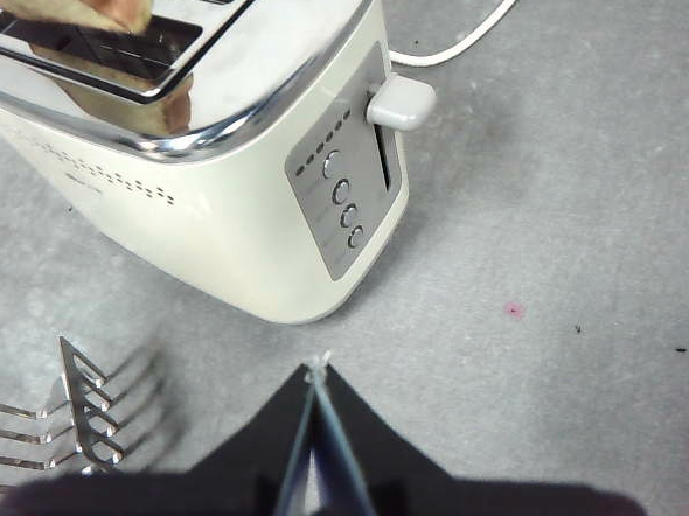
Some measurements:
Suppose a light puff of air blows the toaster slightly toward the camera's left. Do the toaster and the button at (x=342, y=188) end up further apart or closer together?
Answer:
further apart
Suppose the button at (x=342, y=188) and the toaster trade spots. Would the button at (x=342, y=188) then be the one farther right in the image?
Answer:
no
